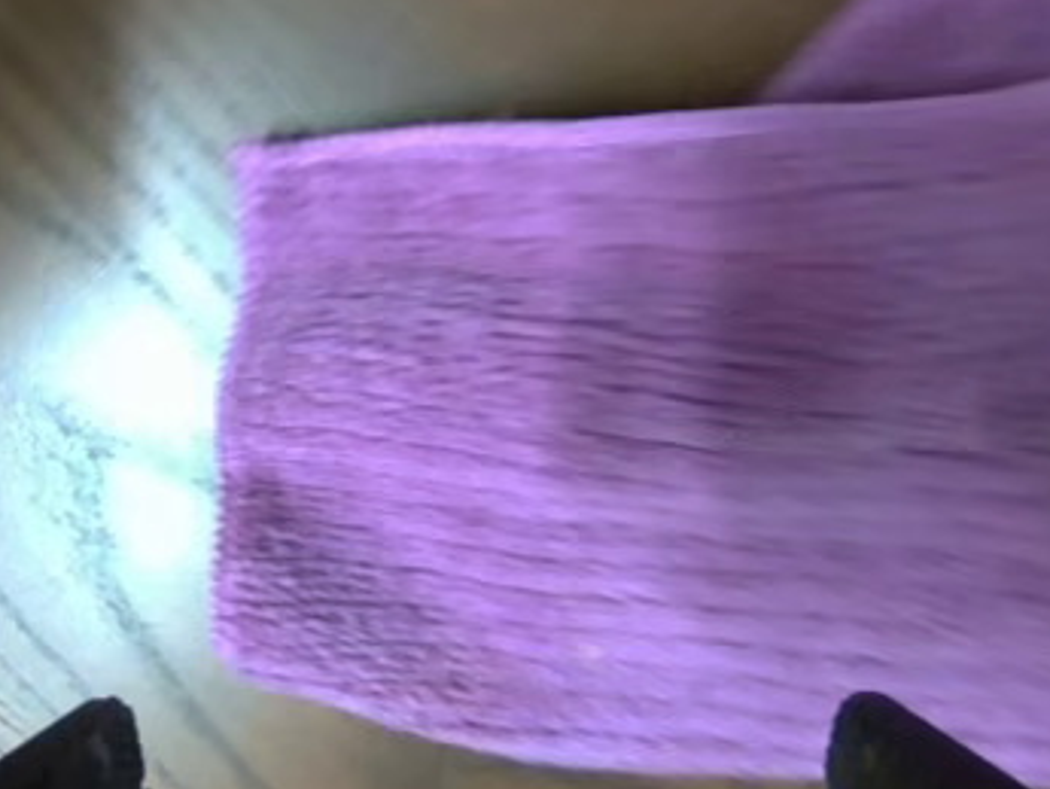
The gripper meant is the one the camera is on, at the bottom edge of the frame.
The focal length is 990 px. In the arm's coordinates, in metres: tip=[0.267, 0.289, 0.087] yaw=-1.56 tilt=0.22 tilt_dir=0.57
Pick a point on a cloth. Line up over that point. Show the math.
Cloth: at (902, 385)
Where the gripper would land: (531, 483)
Offset right in the image ≈ 0.065 m
Offset up in the image ≈ 0.019 m
Image right, in the arm's axes = (cos(yaw), sin(yaw)) = (cos(-1.56), sin(-1.56)) = (0.011, -1.000)
Image up, in the arm's axes = (-sin(yaw), cos(yaw)) = (1.000, 0.011)
Move = offset right × image right + offset up × image up = 0.065 × (0.011, -1.000) + 0.019 × (1.000, 0.011) = (0.020, -0.065) m
Target = tip + move = (0.267, 0.289) + (0.020, -0.065) = (0.287, 0.224) m
Length of the move = √(0.020² + (-0.065)²) = 0.068 m
Lined up already (within 0.02 m)? 0.068 ≥ 0.02, so no
